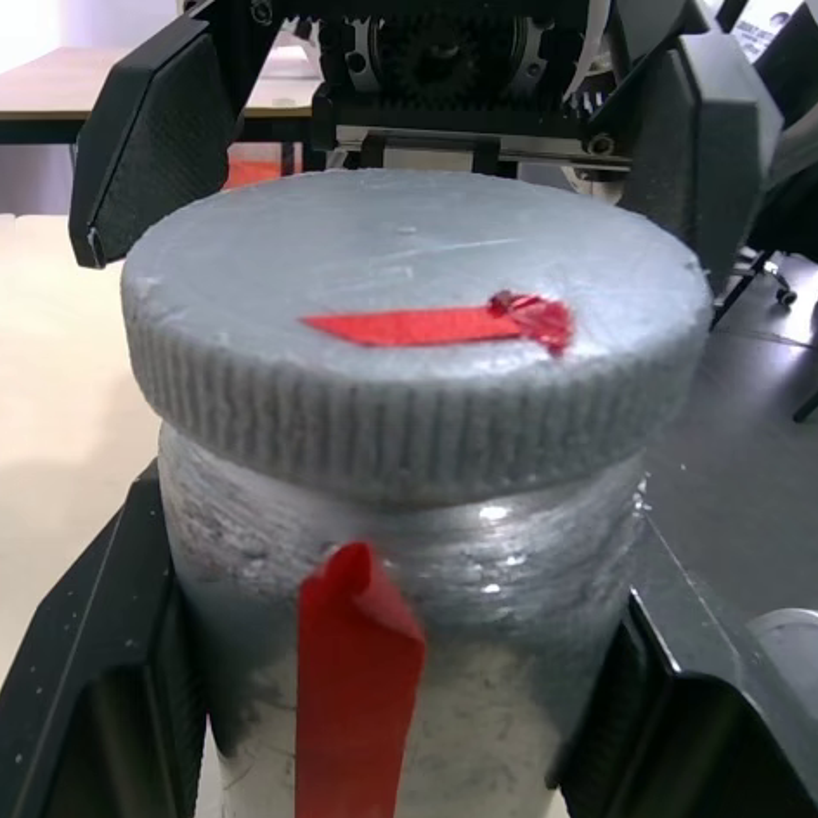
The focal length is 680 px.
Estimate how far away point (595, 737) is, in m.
0.066
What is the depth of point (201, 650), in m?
0.067
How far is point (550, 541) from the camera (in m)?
0.055
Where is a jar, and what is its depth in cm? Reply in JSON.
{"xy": [515, 602], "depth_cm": 5.5}
